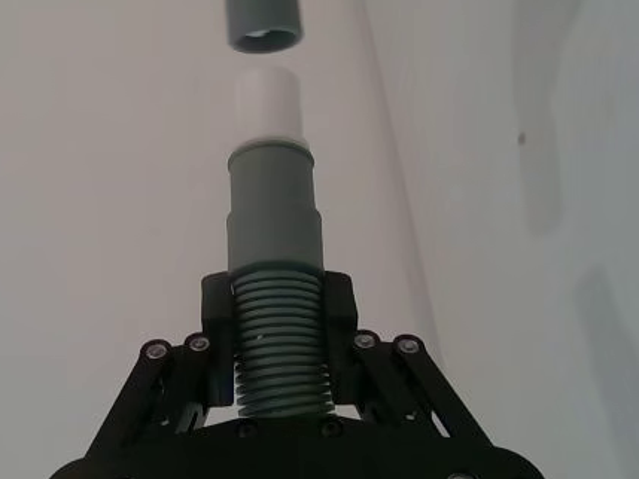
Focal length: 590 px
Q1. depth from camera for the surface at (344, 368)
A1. It's about 0.142 metres away.

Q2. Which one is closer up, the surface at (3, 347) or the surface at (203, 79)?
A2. Looks like the surface at (3, 347).

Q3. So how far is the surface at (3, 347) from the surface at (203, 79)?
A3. approx 0.307 metres

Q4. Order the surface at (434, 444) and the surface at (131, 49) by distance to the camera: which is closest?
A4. The surface at (434, 444) is the nearer one.

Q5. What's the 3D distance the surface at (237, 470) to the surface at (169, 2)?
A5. Somewhere around 0.558 metres.

